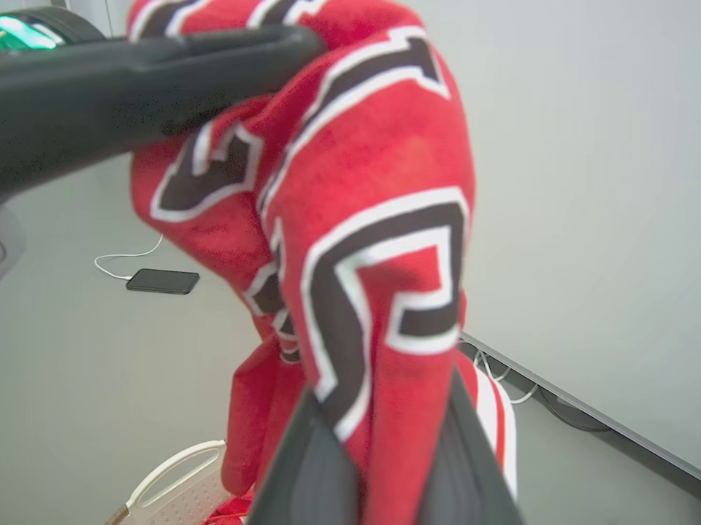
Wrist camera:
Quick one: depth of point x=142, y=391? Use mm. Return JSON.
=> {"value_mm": 717}
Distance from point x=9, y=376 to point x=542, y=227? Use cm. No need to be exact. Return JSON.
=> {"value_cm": 104}
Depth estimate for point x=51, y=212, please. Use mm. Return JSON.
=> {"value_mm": 1310}
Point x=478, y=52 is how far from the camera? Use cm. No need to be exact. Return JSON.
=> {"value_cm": 55}
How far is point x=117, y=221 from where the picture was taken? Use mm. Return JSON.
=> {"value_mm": 1272}
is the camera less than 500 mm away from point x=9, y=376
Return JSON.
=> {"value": false}
